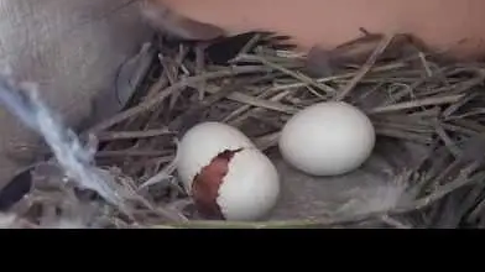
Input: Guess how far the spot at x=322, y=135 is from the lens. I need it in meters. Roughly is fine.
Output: roughly 0.52m
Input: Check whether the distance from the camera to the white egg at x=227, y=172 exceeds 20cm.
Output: yes
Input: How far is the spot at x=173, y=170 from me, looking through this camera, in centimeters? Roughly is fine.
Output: roughly 51cm
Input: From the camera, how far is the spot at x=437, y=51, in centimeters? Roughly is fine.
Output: roughly 61cm
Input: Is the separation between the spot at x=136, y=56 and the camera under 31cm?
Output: no
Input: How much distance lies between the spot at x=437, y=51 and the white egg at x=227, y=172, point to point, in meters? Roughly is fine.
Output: roughly 0.16m
